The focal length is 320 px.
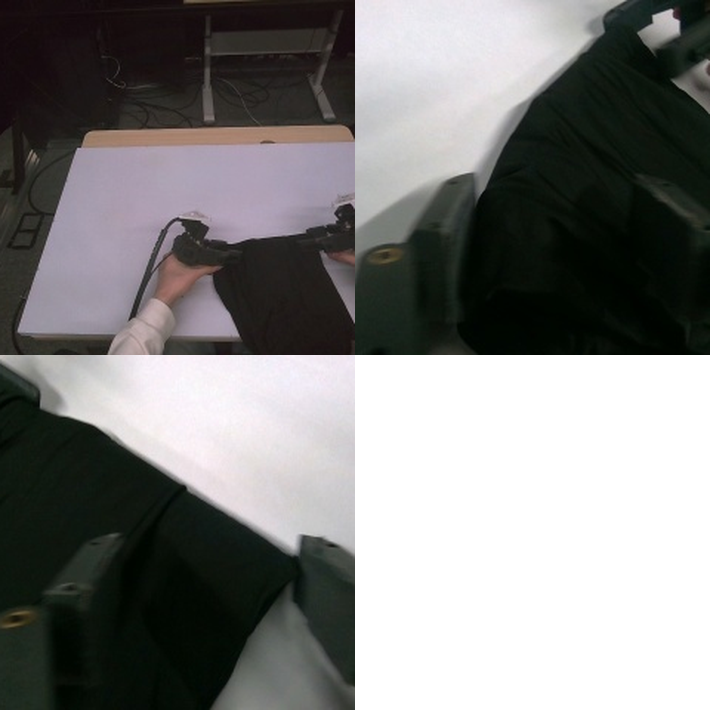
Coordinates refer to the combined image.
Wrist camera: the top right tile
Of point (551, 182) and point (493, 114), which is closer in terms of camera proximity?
point (551, 182)

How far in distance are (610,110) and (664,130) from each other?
44 mm

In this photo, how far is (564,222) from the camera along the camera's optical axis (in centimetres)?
9.7

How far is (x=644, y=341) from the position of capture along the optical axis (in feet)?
0.290

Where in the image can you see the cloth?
(628, 194)

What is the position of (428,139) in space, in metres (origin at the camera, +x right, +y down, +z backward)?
(-0.038, -0.014, -0.117)

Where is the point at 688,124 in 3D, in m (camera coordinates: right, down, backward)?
(0.102, -0.034, -0.211)

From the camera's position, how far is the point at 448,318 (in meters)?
0.067

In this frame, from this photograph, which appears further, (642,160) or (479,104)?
(642,160)

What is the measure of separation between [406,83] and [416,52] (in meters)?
0.019

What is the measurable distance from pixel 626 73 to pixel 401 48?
0.440 feet

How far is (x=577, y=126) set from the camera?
150 mm

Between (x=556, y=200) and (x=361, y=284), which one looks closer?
(x=361, y=284)

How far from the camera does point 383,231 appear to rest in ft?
0.308

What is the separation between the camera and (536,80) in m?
0.169

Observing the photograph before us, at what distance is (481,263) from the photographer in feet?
0.269

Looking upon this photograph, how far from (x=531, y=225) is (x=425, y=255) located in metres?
0.035

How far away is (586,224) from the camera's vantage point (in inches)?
4.00
